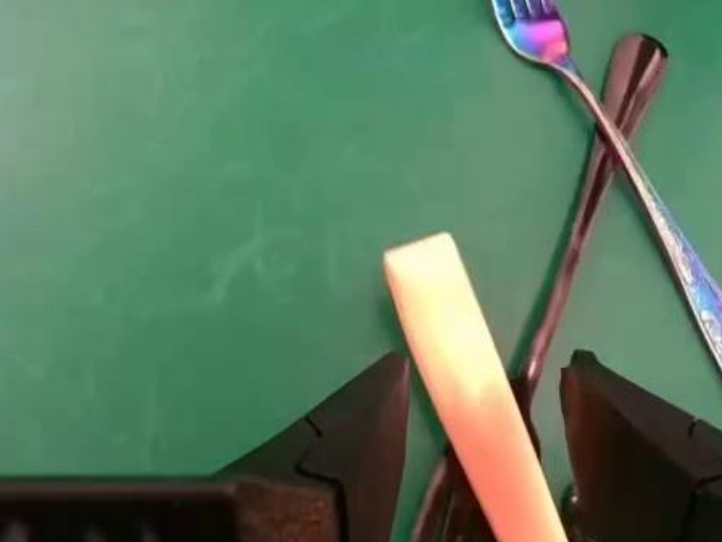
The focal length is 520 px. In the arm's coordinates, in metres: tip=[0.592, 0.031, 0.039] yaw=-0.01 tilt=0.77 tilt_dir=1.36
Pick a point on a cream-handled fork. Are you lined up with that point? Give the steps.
Cream-handled fork: at (468, 415)
Where the gripper would land if it went straight down: (463, 391)
Gap right in the picture ≈ 0.001 m
Gap up in the picture ≈ -0.005 m
Picture right, in the arm's axes = (cos(yaw), sin(yaw)) = (cos(-0.01), sin(-0.01)) = (1.000, -0.010)
Picture up, in the arm's axes = (-sin(yaw), cos(yaw)) = (0.010, 1.000)
Move = gap right × picture right + gap up × picture up = 0.001 × (1.000, -0.010) + (-0.005) × (0.010, 1.000) = (0.001, -0.005) m
Target = tip + move = (0.592, 0.031) + (0.001, -0.005) = (0.593, 0.026) m
Length of the move = √(0.001² + (-0.005)²) = 0.005 m
Lined up (within 0.02 m)? 0.005 < 0.02, so yes
